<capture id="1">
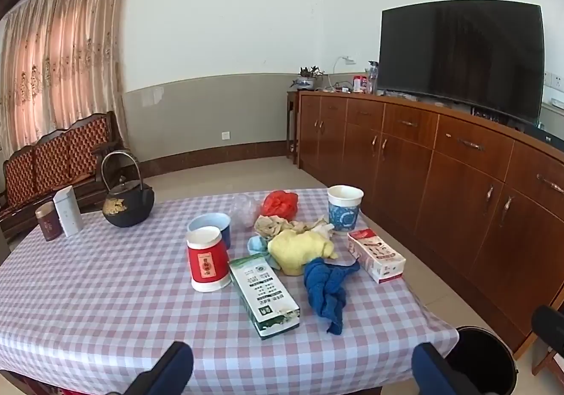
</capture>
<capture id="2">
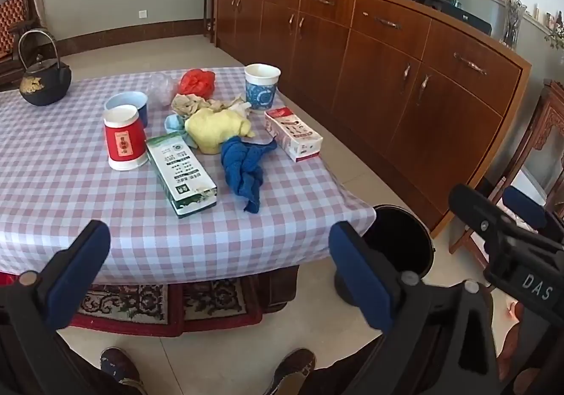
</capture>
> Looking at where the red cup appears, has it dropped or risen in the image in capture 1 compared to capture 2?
dropped
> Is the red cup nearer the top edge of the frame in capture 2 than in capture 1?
yes
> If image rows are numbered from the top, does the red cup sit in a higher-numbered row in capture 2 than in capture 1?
no
